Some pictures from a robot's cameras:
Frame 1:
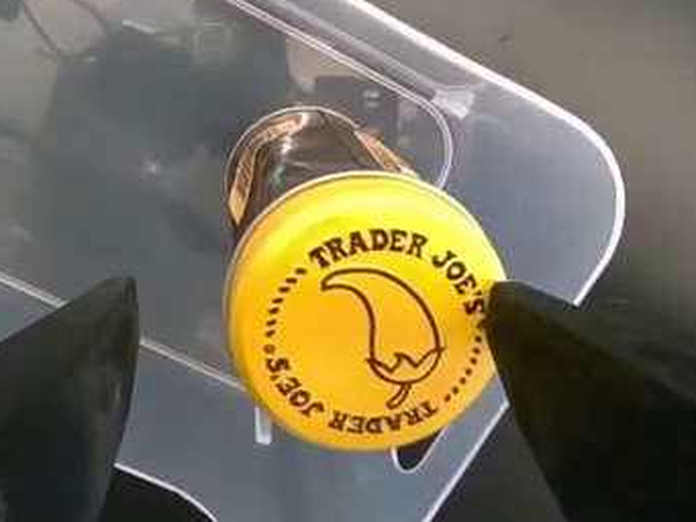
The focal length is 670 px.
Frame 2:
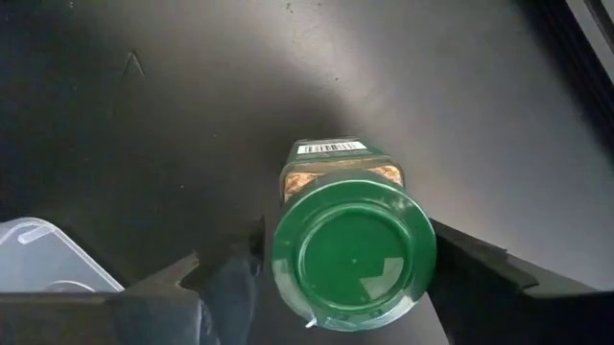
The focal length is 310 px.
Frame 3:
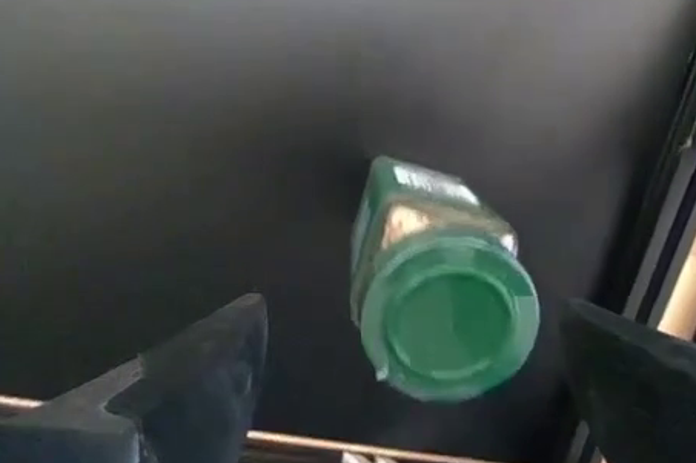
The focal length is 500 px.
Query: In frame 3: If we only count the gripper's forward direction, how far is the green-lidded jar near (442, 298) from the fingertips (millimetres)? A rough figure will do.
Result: Around 18 millimetres.
